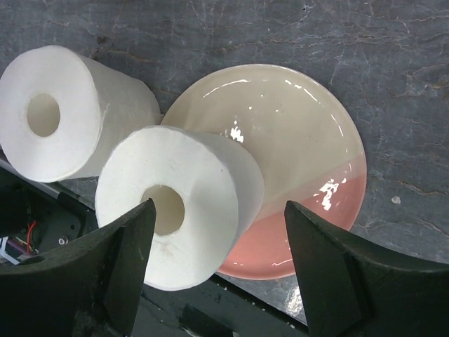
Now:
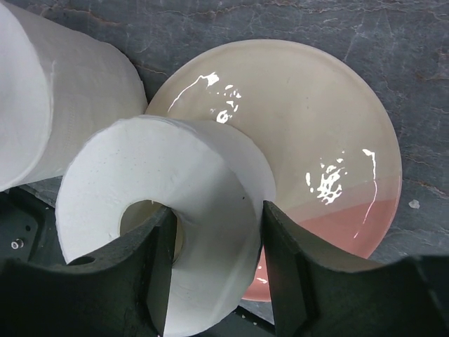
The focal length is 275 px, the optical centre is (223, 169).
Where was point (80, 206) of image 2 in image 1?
[126, 194]
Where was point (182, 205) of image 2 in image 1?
moved
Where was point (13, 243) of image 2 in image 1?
[60, 239]
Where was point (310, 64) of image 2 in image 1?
[302, 87]
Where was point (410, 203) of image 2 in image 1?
[392, 199]
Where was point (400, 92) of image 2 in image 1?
[378, 107]
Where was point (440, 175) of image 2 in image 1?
[416, 175]
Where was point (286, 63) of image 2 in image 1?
[283, 87]
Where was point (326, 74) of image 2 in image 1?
[315, 94]
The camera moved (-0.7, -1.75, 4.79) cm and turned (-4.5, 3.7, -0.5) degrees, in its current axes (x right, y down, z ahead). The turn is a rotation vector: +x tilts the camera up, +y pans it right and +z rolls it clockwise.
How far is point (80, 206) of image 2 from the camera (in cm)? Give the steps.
In image 1: (126, 194)
Lens distortion: small
Corrected for the turn = (126, 194) rotated by (4.5, -3.7, 0.5) degrees = (106, 172)
Shift in y = 172 - 206 = -34 px
Pixels from centre = 172 - 169 = 3 px
Depth = (focal length · move down - pixels from centre · move ahead) / shift = (275 · (-1.75) - 3 · 4.79) / (-34) = (-481.25 - 14.37) / (-34) = -495.62 / (-34) = 14.6 cm
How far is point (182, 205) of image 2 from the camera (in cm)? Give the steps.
In image 1: it moved, so can't triangulate
Estimated depth ≈ 12.6 cm
